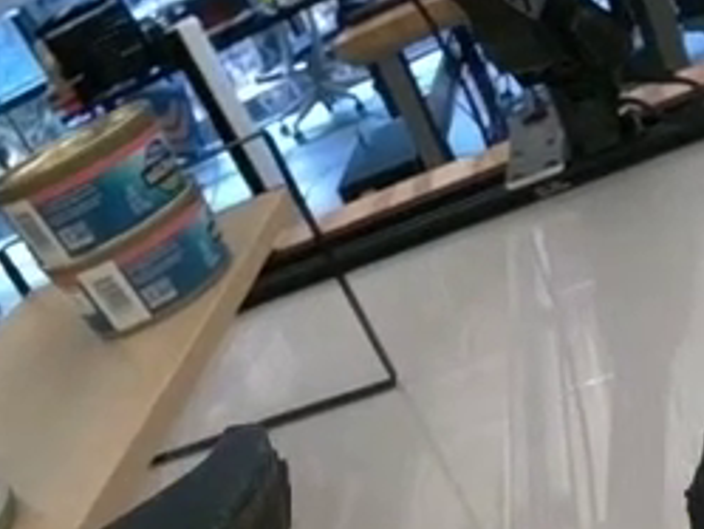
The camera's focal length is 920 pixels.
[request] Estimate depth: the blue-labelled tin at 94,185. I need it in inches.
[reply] approx. 15.7in
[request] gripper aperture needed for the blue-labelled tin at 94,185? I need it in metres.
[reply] approx. 0.049m
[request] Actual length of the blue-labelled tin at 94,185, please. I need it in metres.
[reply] approx. 0.075m
